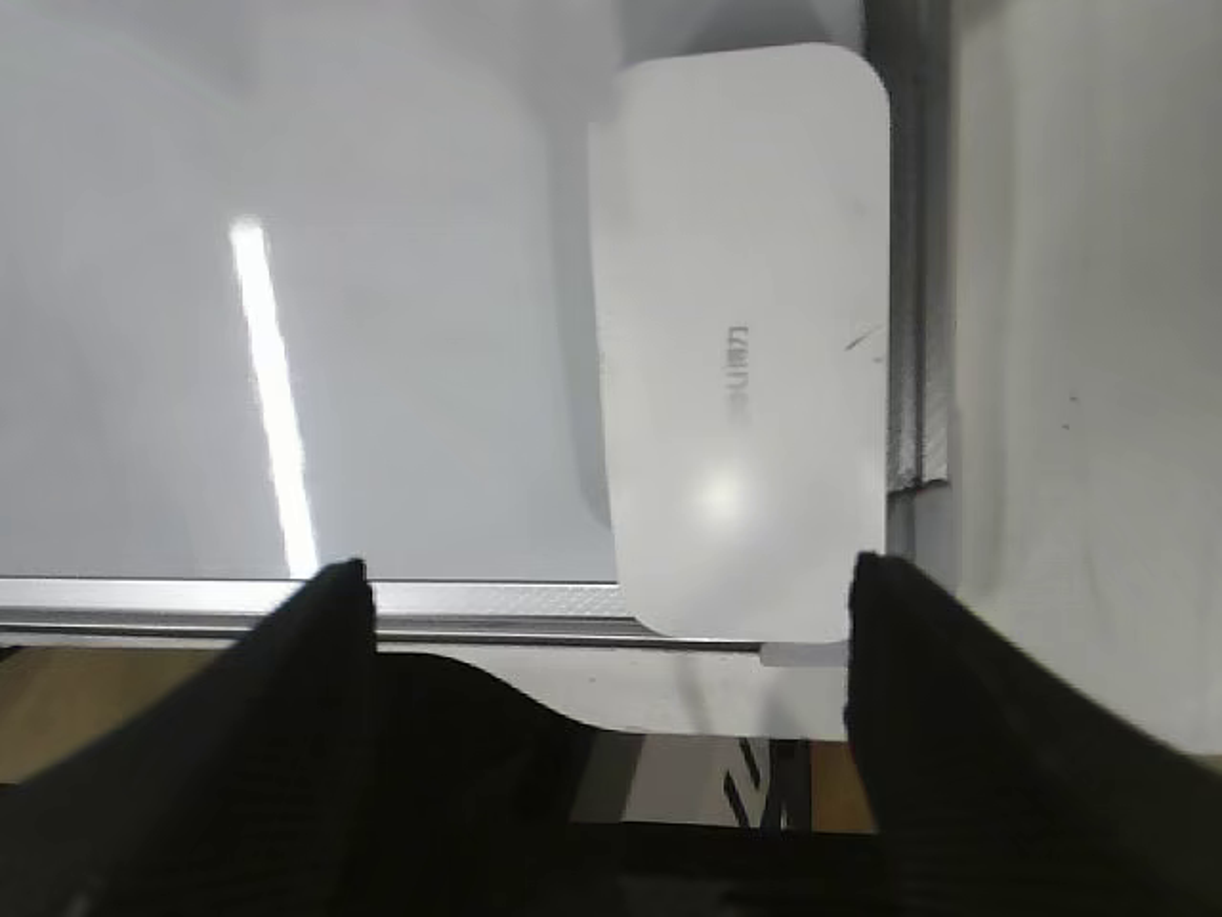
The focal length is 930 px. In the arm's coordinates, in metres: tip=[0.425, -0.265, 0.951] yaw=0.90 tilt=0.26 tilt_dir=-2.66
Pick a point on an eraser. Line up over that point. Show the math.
Eraser: at (745, 344)
Spot straight below the gripper: (696, 415)
Offset right in the image: about 0.010 m
Offset up in the image: about 0.016 m
Image right, in the arm's axes = (cos(yaw), sin(yaw)) = (cos(0.90), sin(0.90)) = (0.622, 0.783)
Image up, in the arm's axes = (-sin(yaw), cos(yaw)) = (-0.783, 0.622)
Move = offset right * image right + offset up * image up = 0.010 * (0.622, 0.783) + 0.016 * (-0.783, 0.622) = (-0.006, 0.018) m
Goal = tip + move = (0.425, -0.265) + (-0.006, 0.018) = (0.419, -0.247) m
Length of the move = sqrt((-0.006)^2 + 0.018^2) = 0.019 m
Already lined up (within 0.02 m)? 0.019 < 0.02, so yes
